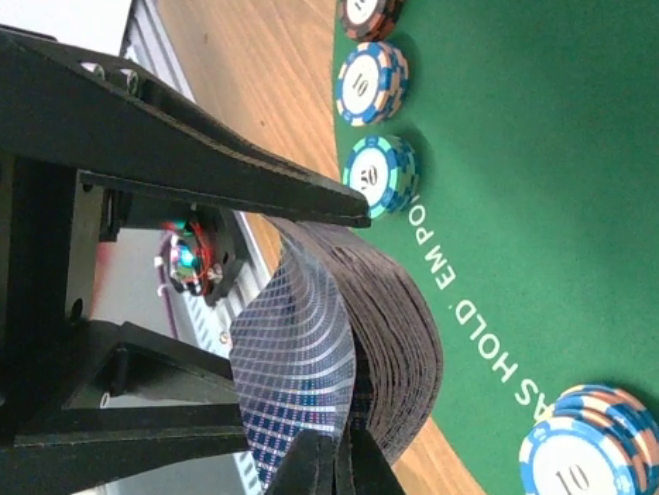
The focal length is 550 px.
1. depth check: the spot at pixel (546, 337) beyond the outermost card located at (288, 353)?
yes
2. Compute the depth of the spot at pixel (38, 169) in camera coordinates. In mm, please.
The camera is 137 millimetres from the spot at pixel (38, 169).
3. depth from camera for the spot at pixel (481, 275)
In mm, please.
Looks like 230 millimetres.
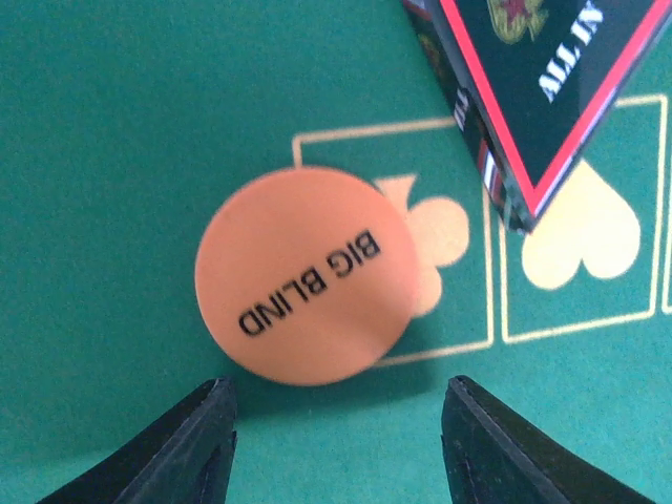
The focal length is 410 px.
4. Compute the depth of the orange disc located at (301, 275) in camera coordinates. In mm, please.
The camera is 89 millimetres from the orange disc located at (301, 275).
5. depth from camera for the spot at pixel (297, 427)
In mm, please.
Looks like 101 millimetres.
